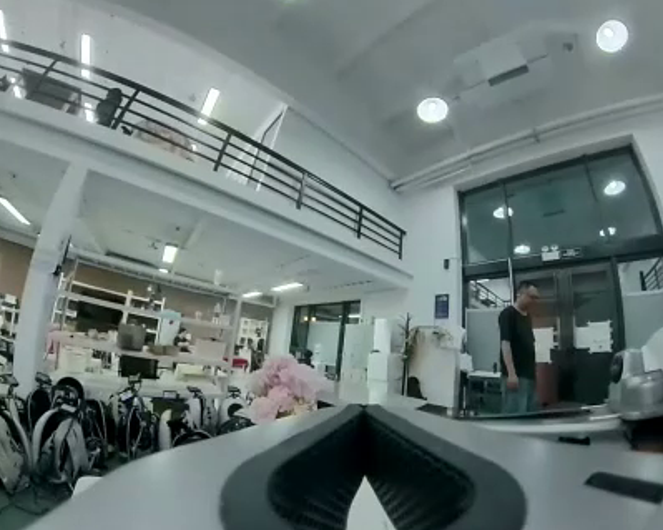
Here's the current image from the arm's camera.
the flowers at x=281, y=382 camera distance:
0.37 metres
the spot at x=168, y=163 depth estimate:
2.38 metres
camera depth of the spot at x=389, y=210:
5.19 metres
